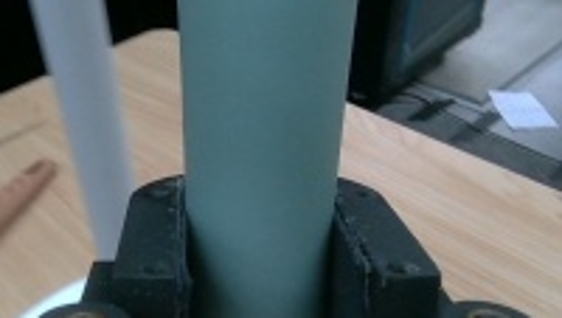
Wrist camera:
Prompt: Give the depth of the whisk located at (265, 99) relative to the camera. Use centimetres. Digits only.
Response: 8.0

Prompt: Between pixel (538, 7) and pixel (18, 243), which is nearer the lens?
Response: pixel (18, 243)

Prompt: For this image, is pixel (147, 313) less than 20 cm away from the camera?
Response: yes

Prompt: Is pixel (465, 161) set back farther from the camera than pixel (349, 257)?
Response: yes

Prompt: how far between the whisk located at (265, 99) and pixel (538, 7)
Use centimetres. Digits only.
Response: 251.7

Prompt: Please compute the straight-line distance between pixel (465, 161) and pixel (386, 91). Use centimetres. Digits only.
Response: 130.5

